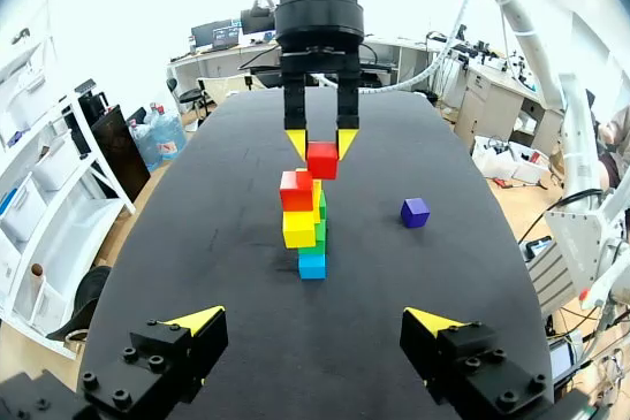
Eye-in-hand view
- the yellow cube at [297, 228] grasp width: 3.0 centimetres
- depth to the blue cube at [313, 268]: 27.6 centimetres
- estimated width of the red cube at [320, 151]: 3.1 centimetres
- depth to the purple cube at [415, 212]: 31.7 centimetres
